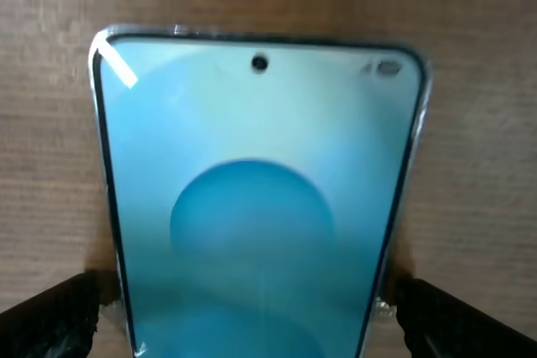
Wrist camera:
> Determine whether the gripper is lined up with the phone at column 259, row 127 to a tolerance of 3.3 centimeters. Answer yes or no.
No.
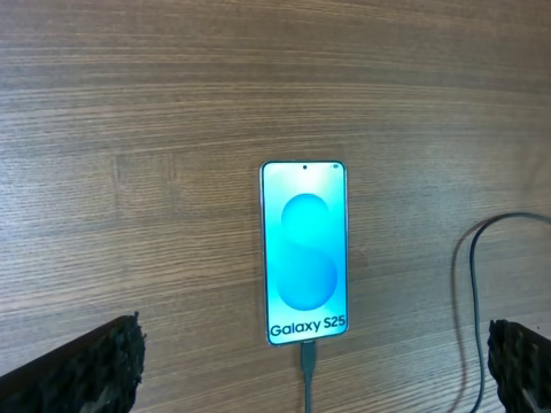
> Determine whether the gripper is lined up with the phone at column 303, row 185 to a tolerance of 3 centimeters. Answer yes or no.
No.
